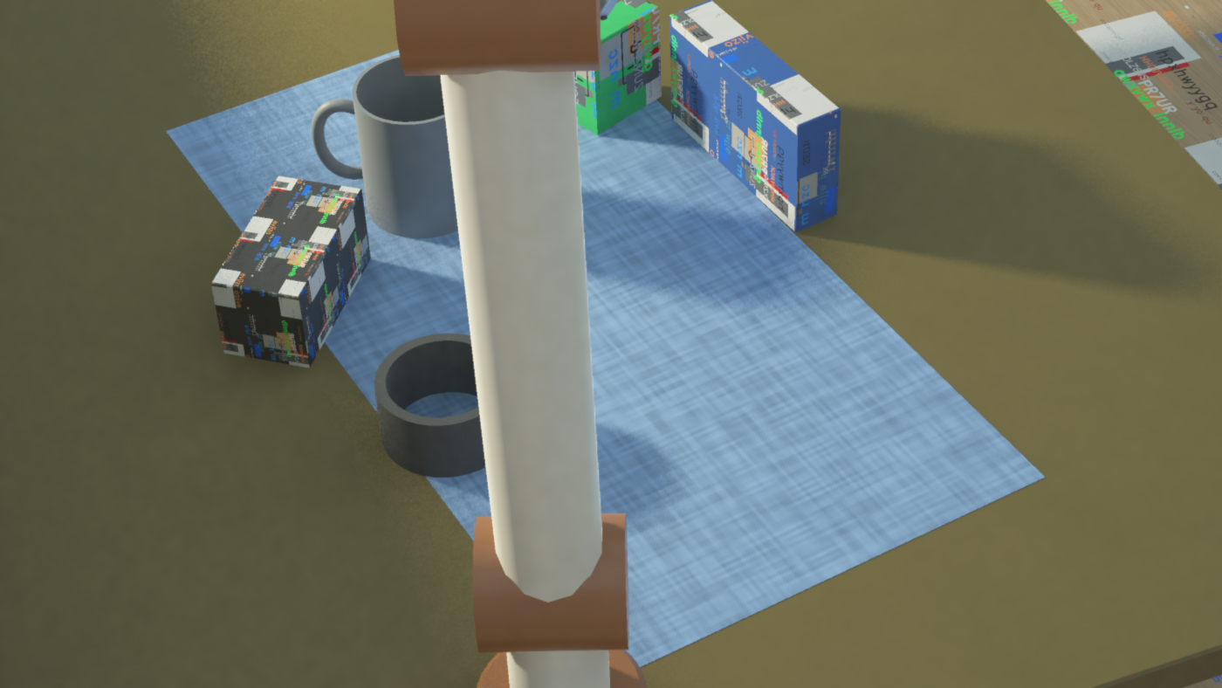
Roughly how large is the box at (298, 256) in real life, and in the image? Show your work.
True size ≈ 14.2 cm
Opposite edges: (243, 355), (338, 185)
Apparent size = √((338 - 243)² + (355 - 185)²) = 195 px
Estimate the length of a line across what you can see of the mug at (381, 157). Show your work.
True size ≈ 12.4 cm
Opposite edges: (371, 66), (390, 232)
Apparent size = √((390 - 371)² + (232 - 66)²) = 167 px
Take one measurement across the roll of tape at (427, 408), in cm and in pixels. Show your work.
True size ≈ 9.9 cm
Opposite edges: (419, 338), (436, 477)
Apparent size = √((436 - 419)² + (477 - 338)²) = 140 px
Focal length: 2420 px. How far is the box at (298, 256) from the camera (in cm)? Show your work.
Distance = focal length · true size / apparent size = 2420 · 14.2 / 195 = 176.2 cm
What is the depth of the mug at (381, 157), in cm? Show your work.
Distance = focal length · true size / apparent size = 2420 · 12.4 / 167 = 179.7 cm
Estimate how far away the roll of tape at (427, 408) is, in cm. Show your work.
Distance = focal length · true size / apparent size = 2420 · 9.9 / 140 = 171.1 cm
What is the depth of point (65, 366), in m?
1.710
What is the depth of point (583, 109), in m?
1.884
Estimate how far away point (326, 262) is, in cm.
169.7
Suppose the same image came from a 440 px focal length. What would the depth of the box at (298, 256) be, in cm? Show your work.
Distance = focal length · true size / apparent size = 440 · 14.2 / 195 = 32.0 cm
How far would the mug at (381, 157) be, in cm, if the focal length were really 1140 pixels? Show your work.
Distance = focal length · true size / apparent size = 1140 · 12.4 / 167 = 84.6 cm
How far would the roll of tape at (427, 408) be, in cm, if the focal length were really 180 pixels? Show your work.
Distance = focal length · true size / apparent size = 180 · 9.9 / 140 = 12.7 cm
